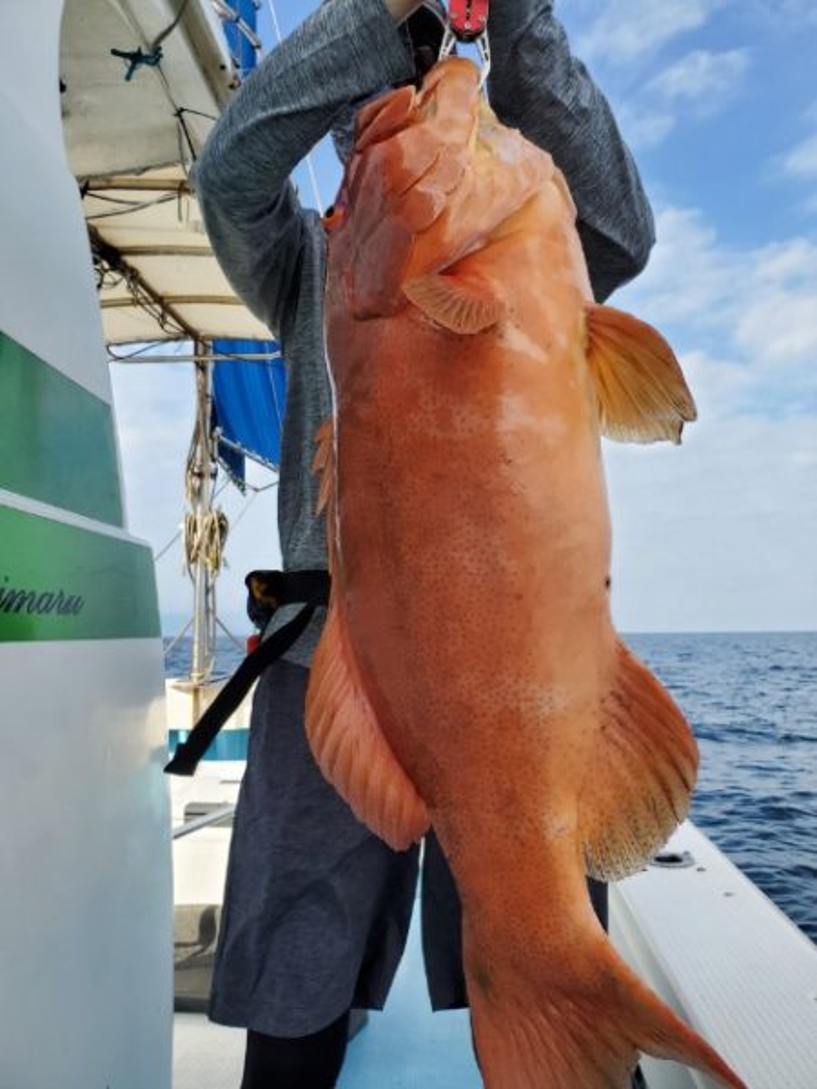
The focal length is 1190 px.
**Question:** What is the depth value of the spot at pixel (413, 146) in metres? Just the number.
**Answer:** 1.132

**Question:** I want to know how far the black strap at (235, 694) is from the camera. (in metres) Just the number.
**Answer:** 1.510

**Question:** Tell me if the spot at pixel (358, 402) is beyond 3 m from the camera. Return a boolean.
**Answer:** false

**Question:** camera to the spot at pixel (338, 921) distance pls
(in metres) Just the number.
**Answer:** 1.435

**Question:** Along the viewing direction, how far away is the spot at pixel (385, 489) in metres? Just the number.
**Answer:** 1.121

